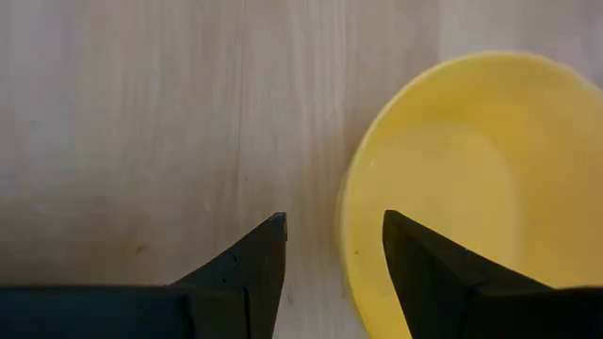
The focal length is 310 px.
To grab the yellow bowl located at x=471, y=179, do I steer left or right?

It's right for the yellow bowl located at x=471, y=179.

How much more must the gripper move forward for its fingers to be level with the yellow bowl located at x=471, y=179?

Something like 0.040 m.

